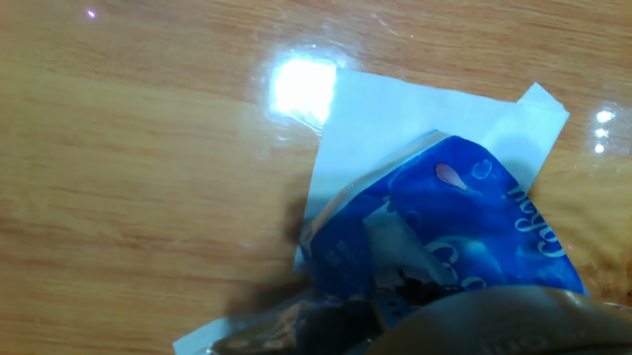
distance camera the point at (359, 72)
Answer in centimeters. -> 24.5
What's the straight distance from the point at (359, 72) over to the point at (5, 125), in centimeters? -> 19.7
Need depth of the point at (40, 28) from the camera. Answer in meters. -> 0.242
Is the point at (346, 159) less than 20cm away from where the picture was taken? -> no
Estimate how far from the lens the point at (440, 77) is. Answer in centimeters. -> 24.6
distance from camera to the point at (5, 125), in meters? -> 0.245
